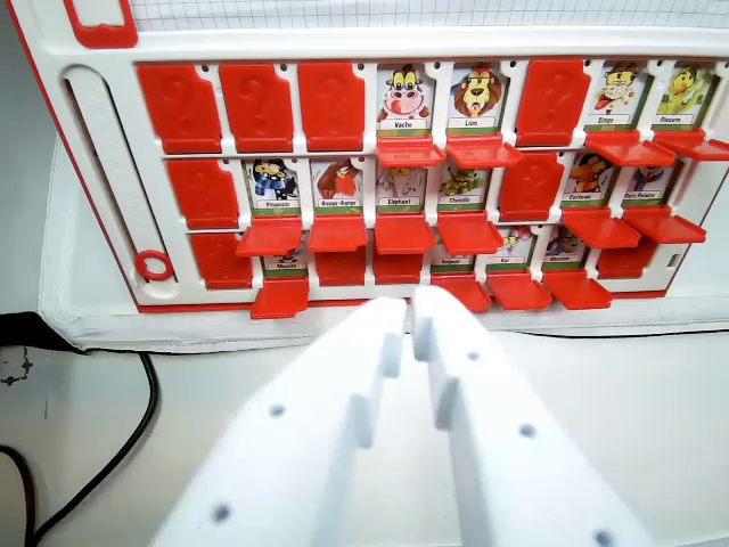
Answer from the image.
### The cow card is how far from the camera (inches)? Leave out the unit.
6.9

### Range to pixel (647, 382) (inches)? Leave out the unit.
9.6

